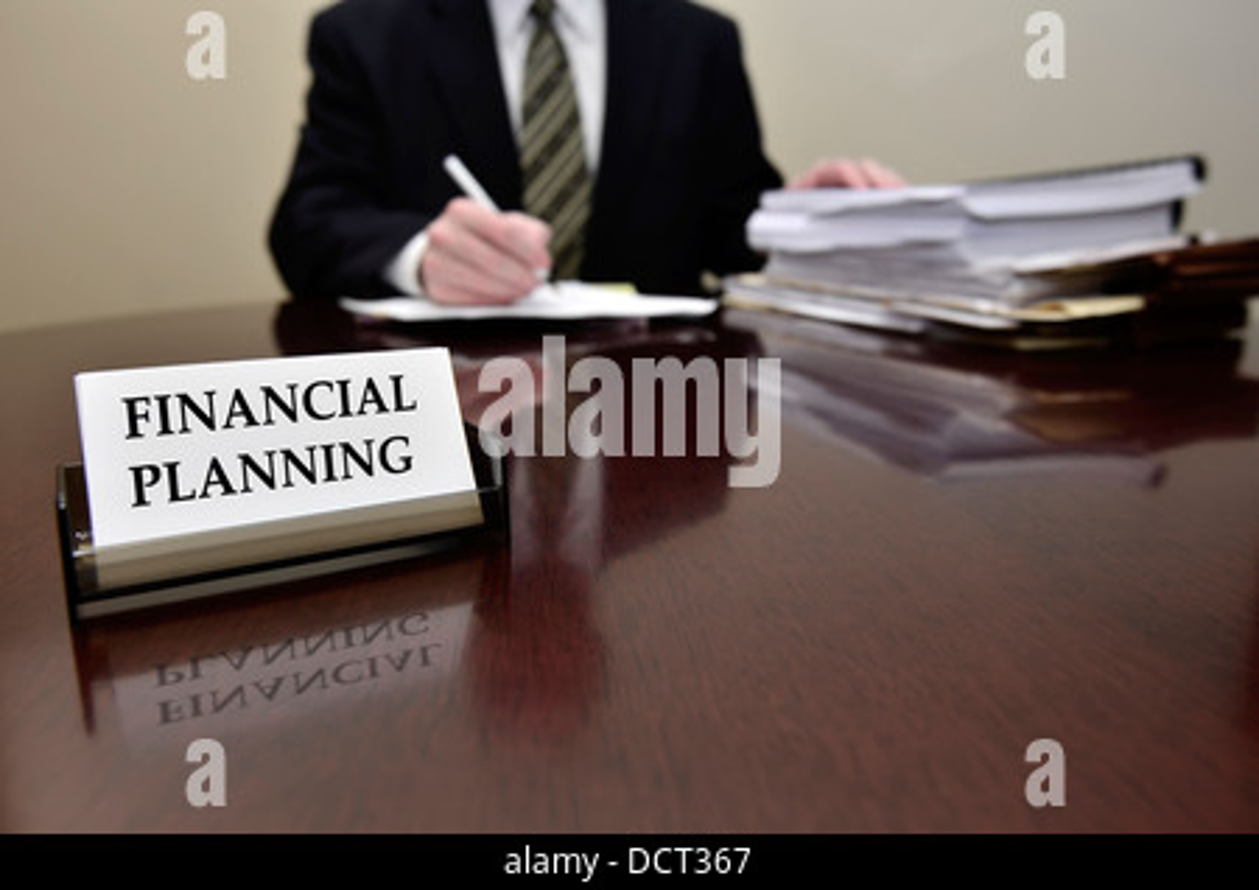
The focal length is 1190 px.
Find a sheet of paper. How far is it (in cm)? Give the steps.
Location: (538, 306)
Endpoints: (342, 306), (717, 303)
Apparent size = √((717 - 342)² + (306 - 303)²) = 375 px
Real size ≈ 33.1 cm
Distance from the camera = focal length · real size / apparent size = 1190 · 33.1 / 375 = 105.0 cm
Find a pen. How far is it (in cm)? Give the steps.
Location: (477, 194)
Endpoints: (449, 155), (546, 281)
Apparent size = √((546 - 449)² + (281 - 155)²) = 159 px
Real size ≈ 13.7 cm
Distance from the camera = focal length · real size / apparent size = 1190 · 13.7 / 159 = 102.5 cm
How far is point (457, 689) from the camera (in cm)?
44.8
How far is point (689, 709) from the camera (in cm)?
44.0
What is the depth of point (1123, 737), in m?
0.430
